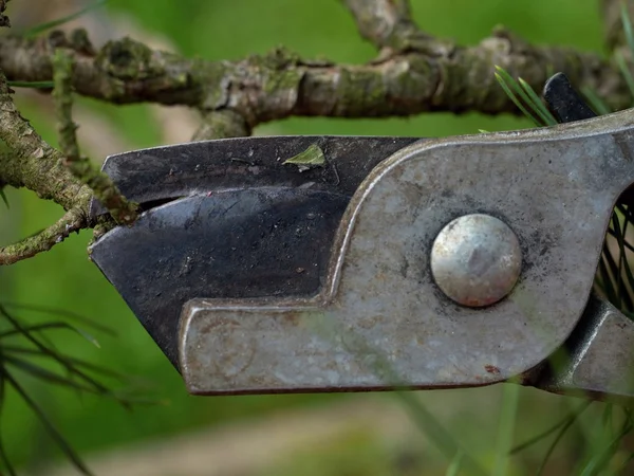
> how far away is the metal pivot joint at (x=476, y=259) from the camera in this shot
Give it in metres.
Roughly 0.188 metres.
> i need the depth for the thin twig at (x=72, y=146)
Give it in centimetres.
Somewhere near 16.2 centimetres.
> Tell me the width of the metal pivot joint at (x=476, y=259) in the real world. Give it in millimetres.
13 millimetres
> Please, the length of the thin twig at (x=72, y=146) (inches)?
About 0.9 inches.
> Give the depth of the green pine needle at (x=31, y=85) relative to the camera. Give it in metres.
It's roughly 0.213 metres from the lens.
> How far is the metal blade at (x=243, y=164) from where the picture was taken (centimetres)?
About 19.2 centimetres.
